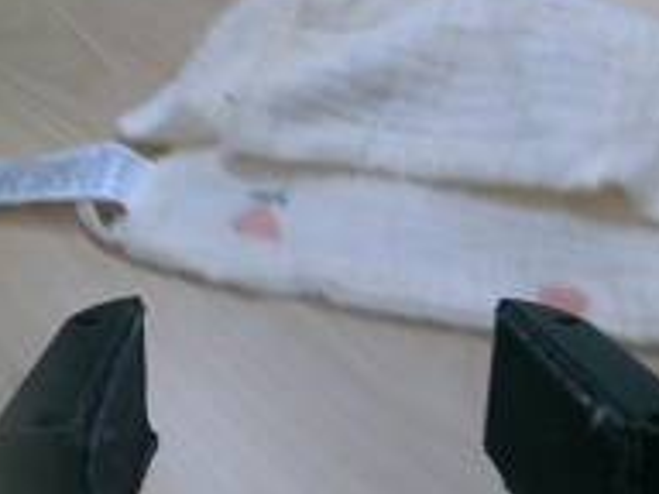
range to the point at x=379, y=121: 27.1 cm
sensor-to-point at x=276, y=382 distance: 20.7 cm
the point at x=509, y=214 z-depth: 24.8 cm
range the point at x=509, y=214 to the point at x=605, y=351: 16.2 cm
